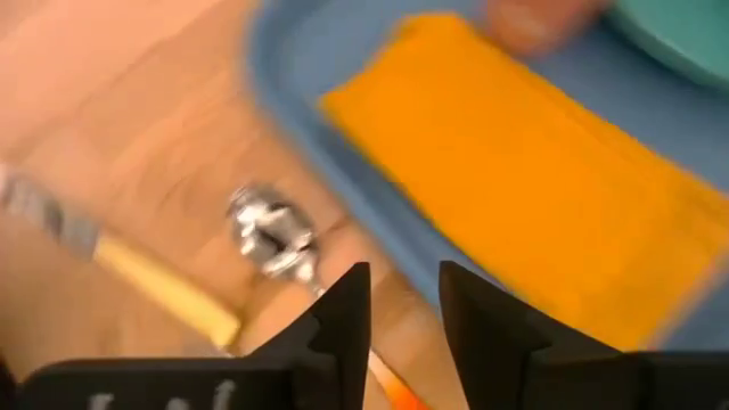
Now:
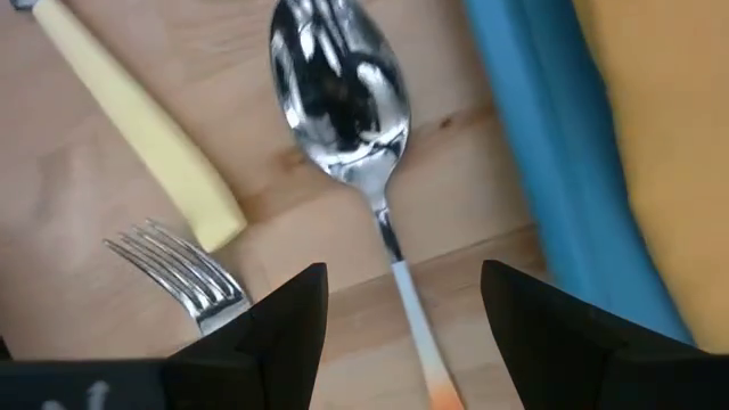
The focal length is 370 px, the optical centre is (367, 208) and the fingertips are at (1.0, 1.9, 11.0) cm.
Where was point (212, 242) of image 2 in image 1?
[224, 340]
